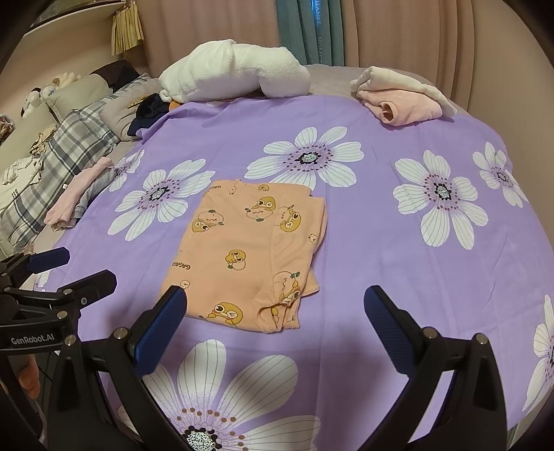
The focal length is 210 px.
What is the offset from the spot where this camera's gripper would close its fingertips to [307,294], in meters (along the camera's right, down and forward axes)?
(0.033, 0.039, 0.104)

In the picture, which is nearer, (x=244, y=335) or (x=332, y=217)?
(x=244, y=335)

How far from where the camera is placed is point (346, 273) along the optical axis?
0.813ft

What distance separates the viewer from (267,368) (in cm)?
18.3

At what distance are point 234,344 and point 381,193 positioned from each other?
32.3 cm

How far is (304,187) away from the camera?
1.082ft

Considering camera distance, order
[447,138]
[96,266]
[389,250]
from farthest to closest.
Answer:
[447,138], [96,266], [389,250]

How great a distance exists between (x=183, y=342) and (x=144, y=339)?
17.7cm

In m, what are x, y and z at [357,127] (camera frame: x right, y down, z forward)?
(0.195, -0.243, 0.453)

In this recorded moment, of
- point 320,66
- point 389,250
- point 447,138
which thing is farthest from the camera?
point 320,66

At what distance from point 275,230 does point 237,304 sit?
107 millimetres

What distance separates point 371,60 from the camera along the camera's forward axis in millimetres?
847

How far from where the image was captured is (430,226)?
273mm

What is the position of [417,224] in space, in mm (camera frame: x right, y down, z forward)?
(216, -4, 278)

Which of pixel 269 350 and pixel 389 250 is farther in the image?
pixel 389 250

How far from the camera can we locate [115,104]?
25.49 inches

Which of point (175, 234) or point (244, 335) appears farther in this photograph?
point (175, 234)

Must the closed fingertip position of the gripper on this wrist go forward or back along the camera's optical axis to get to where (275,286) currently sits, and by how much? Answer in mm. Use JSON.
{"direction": "forward", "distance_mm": 91}

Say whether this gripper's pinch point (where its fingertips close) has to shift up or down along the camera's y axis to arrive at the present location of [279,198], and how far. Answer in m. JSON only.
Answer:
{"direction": "up", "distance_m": 0.080}

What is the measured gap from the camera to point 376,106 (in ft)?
1.46

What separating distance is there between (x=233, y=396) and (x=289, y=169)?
38.1cm

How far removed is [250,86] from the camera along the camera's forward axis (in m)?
0.51

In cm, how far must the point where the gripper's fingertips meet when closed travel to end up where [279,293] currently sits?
9.1

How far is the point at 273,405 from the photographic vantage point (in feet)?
0.51

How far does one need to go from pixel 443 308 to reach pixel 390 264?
0.321ft

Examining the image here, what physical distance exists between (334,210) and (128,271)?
1.139 ft

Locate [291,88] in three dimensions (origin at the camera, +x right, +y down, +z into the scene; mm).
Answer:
(38, -376, 487)
